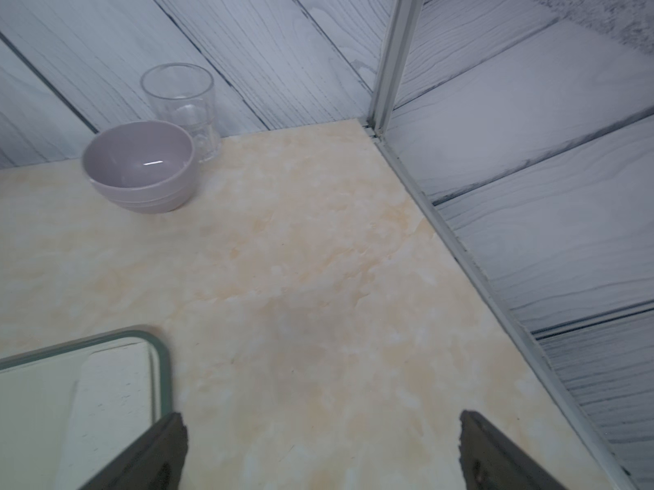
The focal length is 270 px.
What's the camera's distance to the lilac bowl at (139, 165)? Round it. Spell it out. thirty-eight centimetres
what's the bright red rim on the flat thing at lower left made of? The rim on that flat item is green, not red, and I can't tell what it's made of.
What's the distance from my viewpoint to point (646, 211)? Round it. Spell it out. twenty-five centimetres
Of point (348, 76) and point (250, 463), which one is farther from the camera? point (348, 76)
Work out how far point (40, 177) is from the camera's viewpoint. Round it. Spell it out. thirty-six centimetres
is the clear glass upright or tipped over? The clear glass is standing upright.
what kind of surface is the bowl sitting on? It's on a cream and beige marbled countertop or tabletop.
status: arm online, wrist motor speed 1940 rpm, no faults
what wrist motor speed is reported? 1940 rpm
